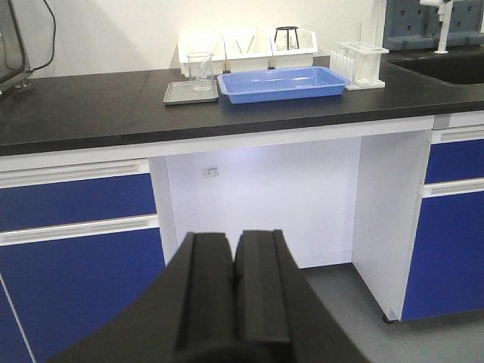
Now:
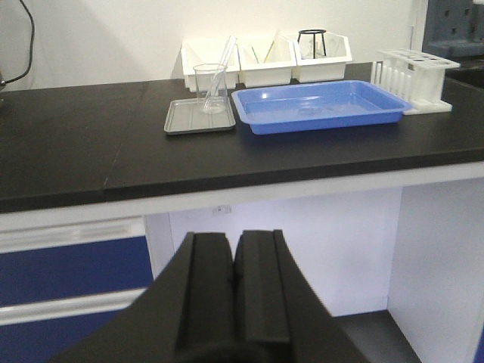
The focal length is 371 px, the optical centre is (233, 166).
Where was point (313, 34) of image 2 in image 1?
[287, 30]
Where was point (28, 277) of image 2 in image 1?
[64, 204]
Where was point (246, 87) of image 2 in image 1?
[230, 73]
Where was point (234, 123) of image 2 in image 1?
[217, 96]
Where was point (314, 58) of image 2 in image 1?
[288, 50]
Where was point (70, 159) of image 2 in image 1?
[94, 120]
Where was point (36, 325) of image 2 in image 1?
[68, 243]
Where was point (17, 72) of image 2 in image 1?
[42, 62]
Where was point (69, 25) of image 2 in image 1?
[85, 22]
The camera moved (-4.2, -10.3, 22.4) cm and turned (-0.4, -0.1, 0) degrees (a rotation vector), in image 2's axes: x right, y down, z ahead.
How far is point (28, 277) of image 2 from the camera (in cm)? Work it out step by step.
Same point in image 1: (64, 204)
Lens distortion: small
Corrected for the turn = (64, 204) rotated by (0.4, 0.1, 0) degrees = (65, 201)
Disparity in y = 201 - 277 = -76 px
Pixels from centre = 201 - 166 = 35 px
Depth = (focal length * move down - pixels from centre * move ahead) / disparity = (371 * (-10.3) - 35 * 22.4) / (-76) = (-3821.3 - 784) / (-76) = -4605.3 / (-76) = 60.6 cm
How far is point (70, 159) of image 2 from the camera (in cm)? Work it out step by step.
Same point in image 1: (94, 120)
Lens distortion: small
Corrected for the turn = (94, 120) rotated by (0.4, 0.1, 0) degrees = (95, 117)
Disparity in y = 117 - 159 = -42 px
Pixels from centre = 117 - 166 = -49 px
Depth = (focal length * move down - pixels from centre * move ahead) / disparity = (371 * (-10.3) - (-49) * 22.4) / (-42) = (-3821.3 - (-1097.6)) / (-42) = -2723.7 / (-42) = 64.8 cm
